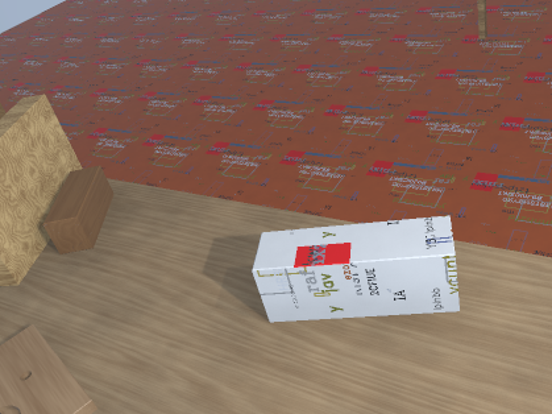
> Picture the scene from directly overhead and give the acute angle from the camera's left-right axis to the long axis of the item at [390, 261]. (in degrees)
9 degrees
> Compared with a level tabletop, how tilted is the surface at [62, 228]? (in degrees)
90 degrees
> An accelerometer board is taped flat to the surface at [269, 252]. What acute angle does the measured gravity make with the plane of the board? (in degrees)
90 degrees
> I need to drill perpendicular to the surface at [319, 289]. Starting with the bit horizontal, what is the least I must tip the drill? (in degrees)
0 degrees
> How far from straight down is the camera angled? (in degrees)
55 degrees
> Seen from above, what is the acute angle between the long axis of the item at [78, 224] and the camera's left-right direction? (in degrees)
90 degrees
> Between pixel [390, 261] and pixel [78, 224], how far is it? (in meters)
0.31m
